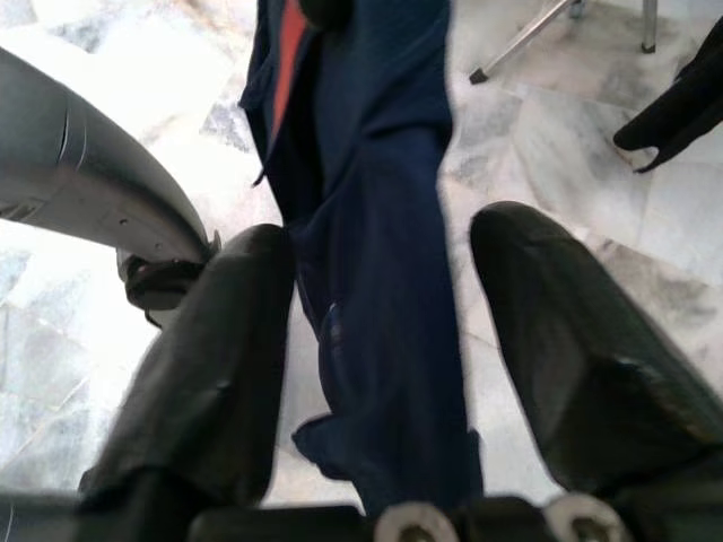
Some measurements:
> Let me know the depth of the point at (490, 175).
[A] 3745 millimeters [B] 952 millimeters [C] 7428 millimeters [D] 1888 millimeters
B
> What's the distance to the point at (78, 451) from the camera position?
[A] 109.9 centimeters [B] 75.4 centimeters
B
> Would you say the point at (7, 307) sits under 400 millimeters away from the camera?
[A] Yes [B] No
B
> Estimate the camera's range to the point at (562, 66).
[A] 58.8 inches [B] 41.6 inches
B
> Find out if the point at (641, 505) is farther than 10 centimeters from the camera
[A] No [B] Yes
A
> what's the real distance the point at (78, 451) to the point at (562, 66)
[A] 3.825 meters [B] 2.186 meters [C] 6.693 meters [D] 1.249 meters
D
